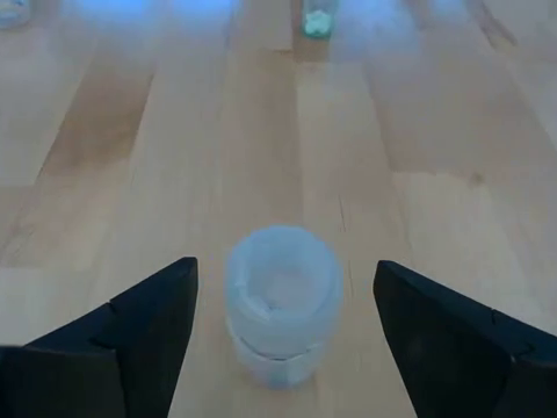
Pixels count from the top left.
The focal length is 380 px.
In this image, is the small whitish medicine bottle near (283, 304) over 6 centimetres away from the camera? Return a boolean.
True
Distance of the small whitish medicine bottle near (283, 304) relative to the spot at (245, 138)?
Straight line: 13.4 centimetres.
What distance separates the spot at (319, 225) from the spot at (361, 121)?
About 8.0 centimetres, straight-line.
